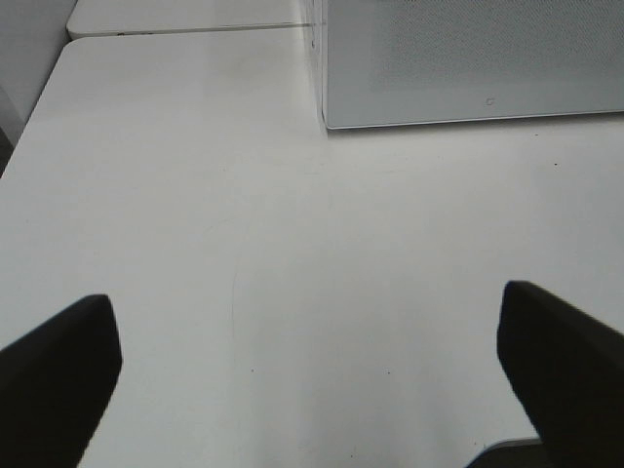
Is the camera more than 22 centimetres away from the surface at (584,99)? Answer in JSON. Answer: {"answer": true}
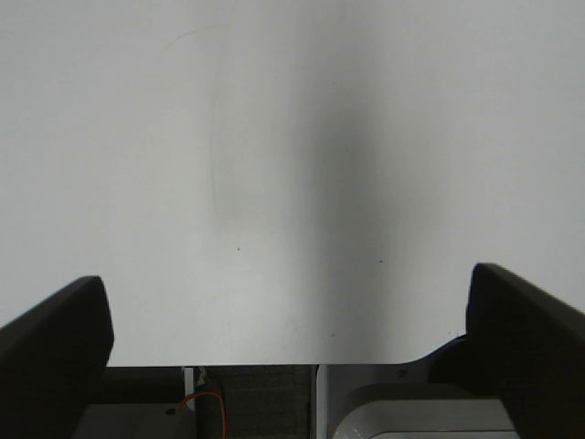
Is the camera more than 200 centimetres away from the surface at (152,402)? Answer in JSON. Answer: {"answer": false}
